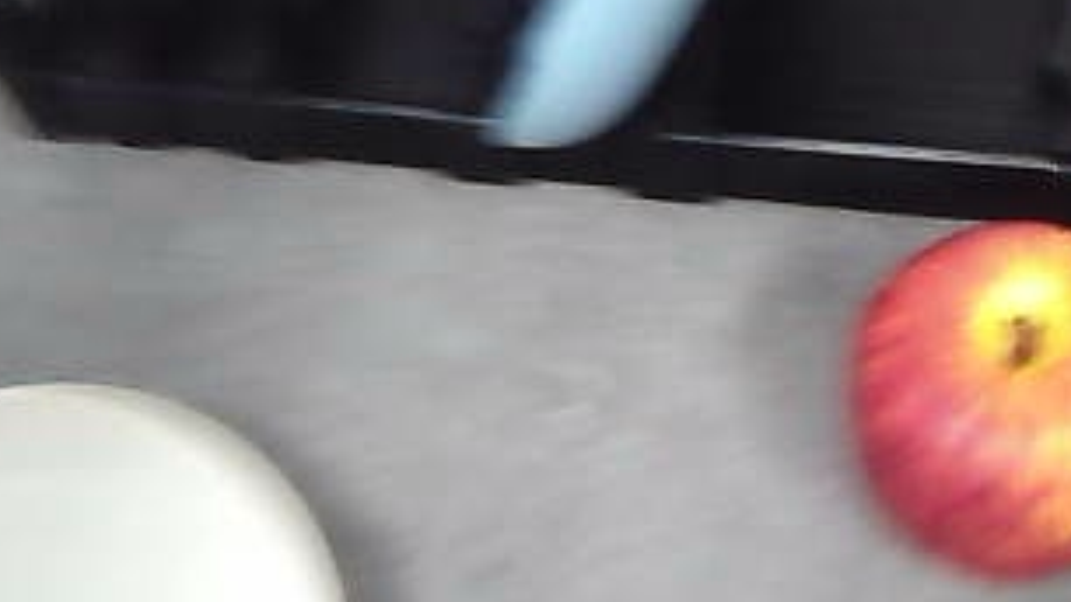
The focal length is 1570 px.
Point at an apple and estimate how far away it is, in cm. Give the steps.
Pixel: (1020, 351)
Edge pixels: (1022, 222), (1022, 575)
Apparent span = 575 - 222 = 353 px
Actual span ≈ 7.5 cm
Depth = focal length × actual span / apparent span = 1570 × 7.5 / 353 = 33.4 cm
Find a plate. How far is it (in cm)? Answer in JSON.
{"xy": [50, 593], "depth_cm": 41.8}
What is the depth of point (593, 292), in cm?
42.3
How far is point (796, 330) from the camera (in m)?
0.405
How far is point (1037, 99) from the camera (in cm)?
41.1
